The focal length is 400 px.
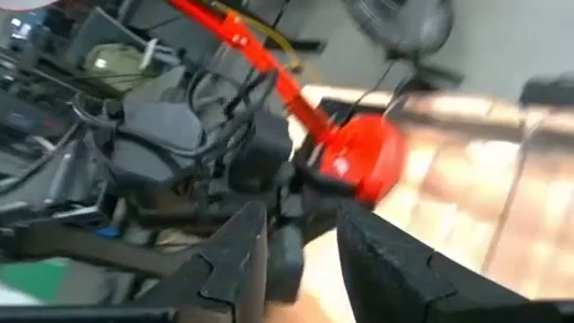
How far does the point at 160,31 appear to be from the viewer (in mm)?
3629

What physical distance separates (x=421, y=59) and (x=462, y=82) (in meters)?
0.265

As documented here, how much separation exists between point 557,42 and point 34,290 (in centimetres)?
374.4

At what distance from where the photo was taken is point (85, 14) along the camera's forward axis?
3106 mm

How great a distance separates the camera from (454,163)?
53.0cm

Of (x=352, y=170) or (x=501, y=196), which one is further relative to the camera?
(x=352, y=170)

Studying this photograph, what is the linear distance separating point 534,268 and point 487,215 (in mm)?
75

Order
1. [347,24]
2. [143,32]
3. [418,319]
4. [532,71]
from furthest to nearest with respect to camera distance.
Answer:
1. [143,32]
2. [347,24]
3. [532,71]
4. [418,319]

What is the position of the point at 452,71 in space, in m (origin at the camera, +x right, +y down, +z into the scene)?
(0.702, -0.383, 1.717)

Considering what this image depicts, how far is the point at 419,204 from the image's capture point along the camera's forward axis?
54.6 centimetres

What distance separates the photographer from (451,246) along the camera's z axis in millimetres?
491

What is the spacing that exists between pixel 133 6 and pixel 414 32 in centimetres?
278.1

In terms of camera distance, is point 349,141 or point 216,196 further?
point 349,141

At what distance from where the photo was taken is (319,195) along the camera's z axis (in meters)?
0.377

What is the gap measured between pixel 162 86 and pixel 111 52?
2139 millimetres

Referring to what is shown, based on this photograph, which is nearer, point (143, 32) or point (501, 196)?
point (501, 196)

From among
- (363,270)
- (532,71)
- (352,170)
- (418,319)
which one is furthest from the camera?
(532,71)

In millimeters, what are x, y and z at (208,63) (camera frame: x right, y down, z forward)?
(-783, -966, 3905)

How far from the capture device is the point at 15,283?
308.6cm

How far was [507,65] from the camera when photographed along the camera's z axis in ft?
5.036

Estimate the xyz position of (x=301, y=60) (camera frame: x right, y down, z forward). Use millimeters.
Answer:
(93, -682, 2684)

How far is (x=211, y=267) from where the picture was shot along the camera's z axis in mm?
68
